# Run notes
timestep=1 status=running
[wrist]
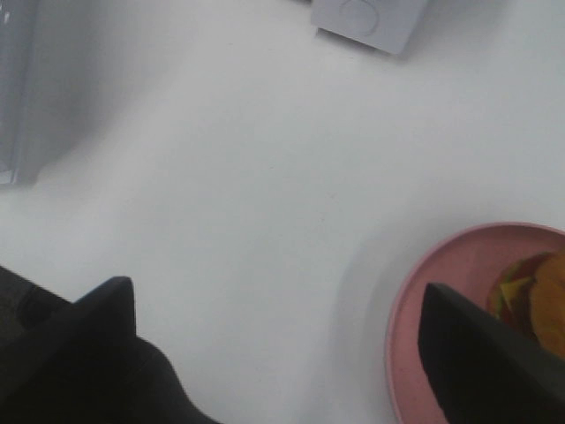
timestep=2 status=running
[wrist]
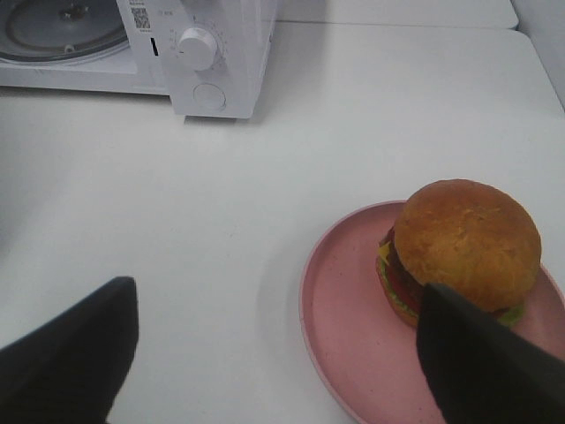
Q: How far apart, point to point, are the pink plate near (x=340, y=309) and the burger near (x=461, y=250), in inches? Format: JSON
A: {"value_in": 4.3}
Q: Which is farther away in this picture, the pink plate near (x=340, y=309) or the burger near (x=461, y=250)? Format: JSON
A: {"value": "pink plate"}
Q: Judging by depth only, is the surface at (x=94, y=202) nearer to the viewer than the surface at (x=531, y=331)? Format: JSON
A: {"value": false}
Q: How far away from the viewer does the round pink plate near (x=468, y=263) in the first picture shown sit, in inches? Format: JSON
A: {"value_in": 12.6}
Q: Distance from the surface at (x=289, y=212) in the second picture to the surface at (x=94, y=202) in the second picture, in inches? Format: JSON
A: {"value_in": 7.7}
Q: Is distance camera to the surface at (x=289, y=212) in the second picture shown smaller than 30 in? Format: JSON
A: {"value": true}
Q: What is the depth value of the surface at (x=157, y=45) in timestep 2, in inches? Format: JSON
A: {"value_in": 17.4}
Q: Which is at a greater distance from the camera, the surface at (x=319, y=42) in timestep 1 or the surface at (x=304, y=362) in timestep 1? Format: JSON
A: {"value": "surface at (x=319, y=42) in timestep 1"}
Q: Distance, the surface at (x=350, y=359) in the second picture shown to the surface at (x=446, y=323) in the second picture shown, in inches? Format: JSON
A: {"value_in": 9.3}
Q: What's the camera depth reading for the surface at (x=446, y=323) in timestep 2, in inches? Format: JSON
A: {"value_in": 4.1}
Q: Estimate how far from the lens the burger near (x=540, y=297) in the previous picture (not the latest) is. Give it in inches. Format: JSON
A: {"value_in": 10.1}
